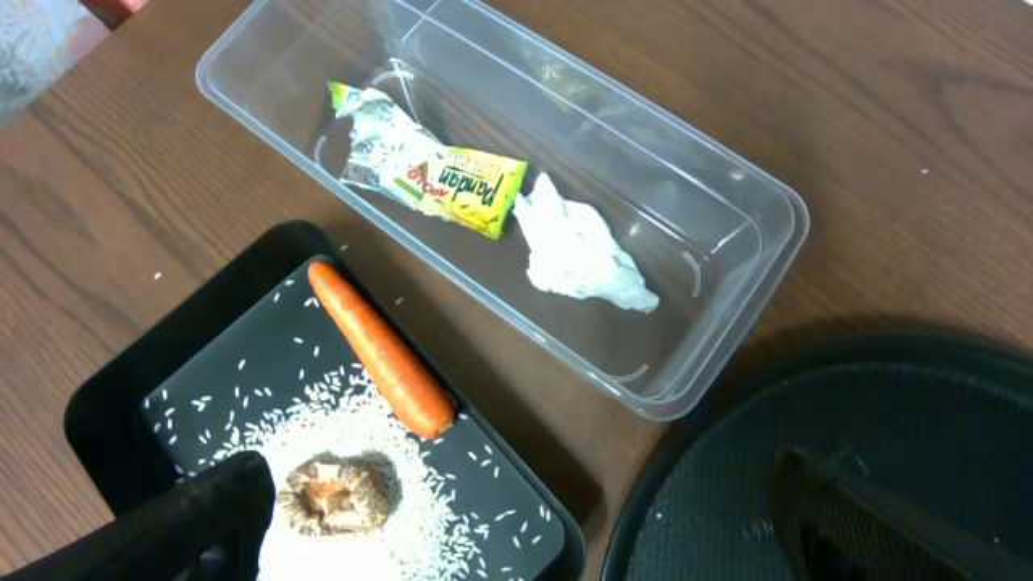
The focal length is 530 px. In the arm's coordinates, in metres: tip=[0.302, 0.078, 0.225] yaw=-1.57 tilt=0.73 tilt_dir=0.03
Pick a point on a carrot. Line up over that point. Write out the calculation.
Carrot: pixel (414, 394)
Spot straight below the gripper: (527, 448)
Offset right in the picture: about -0.067 m
Offset up in the picture: about 0.030 m
Picture right, in the arm's axes = (cos(yaw), sin(yaw)) = (cos(-1.57), sin(-1.57)) = (0.001, -1.000)
Picture up, in the arm's axes = (-sin(yaw), cos(yaw)) = (1.000, 0.001)
Move = offset right * picture right + offset up * picture up = -0.067 * (0.001, -1.000) + 0.030 * (1.000, 0.001) = (0.030, 0.067) m
Target = tip + move = (0.302, 0.078) + (0.030, 0.067) = (0.332, 0.145) m
Distance to move = sqrt(0.030^2 + 0.067^2) = 0.073 m
Lined up before the move (within 0.02 m)? 0.073 >= 0.02, so no
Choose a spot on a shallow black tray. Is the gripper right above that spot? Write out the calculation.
Shallow black tray: pixel (126, 462)
Spot straight below the gripper: (527, 448)
Offset right in the picture: about -0.250 m
Offset up in the picture: about -0.013 m
Picture right, in the arm's axes = (cos(yaw), sin(yaw)) = (cos(-1.57), sin(-1.57)) = (0.001, -1.000)
Picture up, in the arm's axes = (-sin(yaw), cos(yaw)) = (1.000, 0.001)
Move = offset right * picture right + offset up * picture up = -0.250 * (0.001, -1.000) + (-0.013) * (1.000, 0.001) = (-0.013, 0.250) m
Target = tip + move = (0.302, 0.078) + (-0.013, 0.250) = (0.289, 0.328) m
Distance to move = sqrt((-0.013)^2 + 0.250^2) = 0.250 m
Lined up (within 0.02 m)? 0.250 >= 0.02, so no
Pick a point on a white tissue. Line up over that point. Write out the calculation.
White tissue: pixel (583, 267)
Spot straight below the gripper: (527, 448)
Offset right in the picture: about 0.033 m
Offset up in the picture: about 0.105 m
Picture right, in the arm's axes = (cos(yaw), sin(yaw)) = (cos(-1.57), sin(-1.57)) = (0.001, -1.000)
Picture up, in the arm's axes = (-sin(yaw), cos(yaw)) = (1.000, 0.001)
Move = offset right * picture right + offset up * picture up = 0.033 * (0.001, -1.000) + 0.105 * (1.000, 0.001) = (0.105, -0.033) m
Target = tip + move = (0.302, 0.078) + (0.105, -0.033) = (0.407, 0.045) m
Distance to move = sqrt(0.105^2 + (-0.033)^2) = 0.110 m
Lined up before the move (within 0.02 m)? 0.110 >= 0.02, so no
